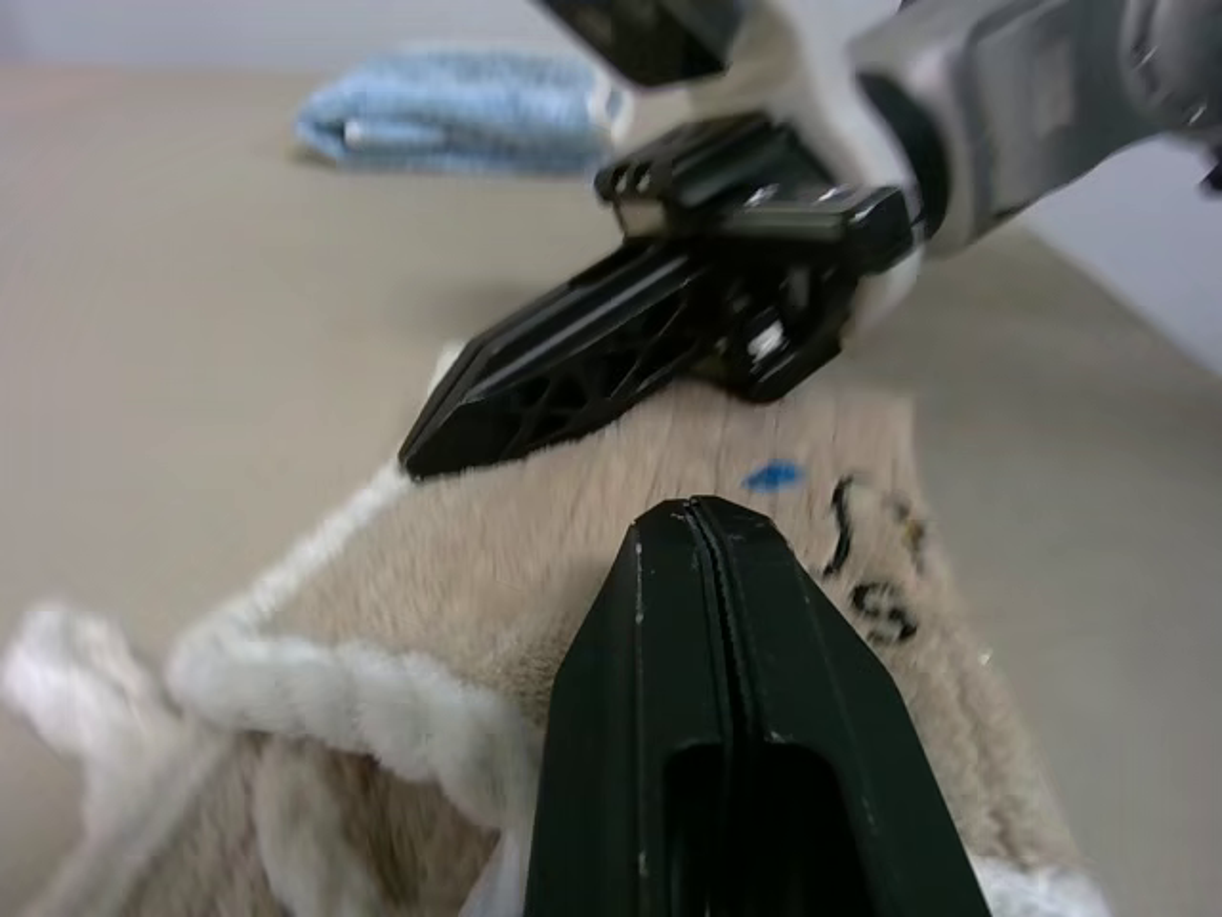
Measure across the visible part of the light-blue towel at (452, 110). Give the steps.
True span ≈ 17.2 cm
Edge pixels: (300, 110), (627, 110)
Span in pixels = 627 − 300 = 327 px
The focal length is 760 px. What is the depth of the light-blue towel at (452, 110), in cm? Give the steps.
Distance from the camera = focal length × true span / span in pixels = 760 × 17.2 / 327 = 40.0 cm
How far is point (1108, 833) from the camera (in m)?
0.113
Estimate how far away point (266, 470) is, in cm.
17.6
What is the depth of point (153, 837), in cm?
9.0
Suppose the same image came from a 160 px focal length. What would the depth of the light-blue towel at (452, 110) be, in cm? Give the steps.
Distance from the camera = focal length × true span / span in pixels = 160 × 17.2 / 327 = 8.4 cm
